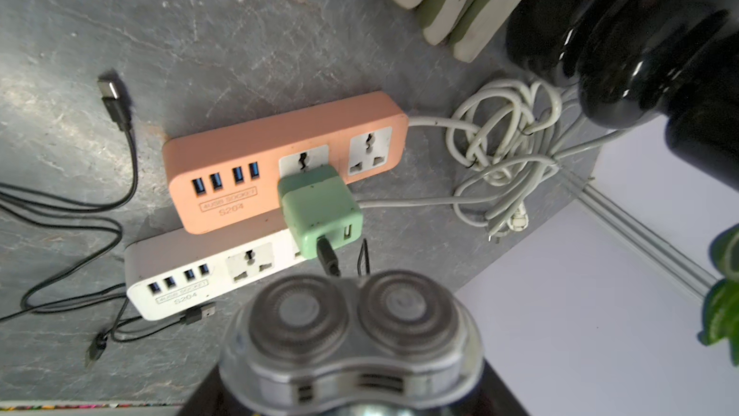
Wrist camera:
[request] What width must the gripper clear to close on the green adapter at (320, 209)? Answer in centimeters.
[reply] My estimate is 4.2 cm.
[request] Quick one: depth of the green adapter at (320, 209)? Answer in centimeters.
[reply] It's 18.7 cm away.
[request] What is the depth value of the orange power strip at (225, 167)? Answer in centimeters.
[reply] It's about 17.8 cm away.
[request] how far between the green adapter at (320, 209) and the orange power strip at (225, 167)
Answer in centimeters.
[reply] It comes to 5.8 cm.
